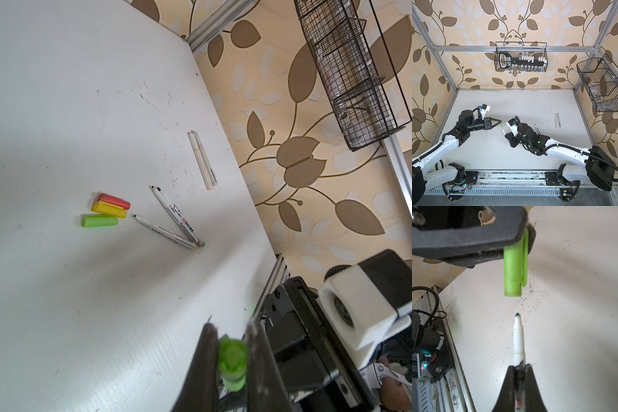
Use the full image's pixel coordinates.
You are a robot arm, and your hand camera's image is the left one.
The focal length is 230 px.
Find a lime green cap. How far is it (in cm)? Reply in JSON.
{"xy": [232, 360], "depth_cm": 7.8}
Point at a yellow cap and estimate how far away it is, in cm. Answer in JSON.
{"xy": [109, 210], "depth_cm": 29.7}
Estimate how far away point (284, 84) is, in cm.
70.0
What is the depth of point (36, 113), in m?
0.267
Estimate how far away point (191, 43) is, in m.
0.739
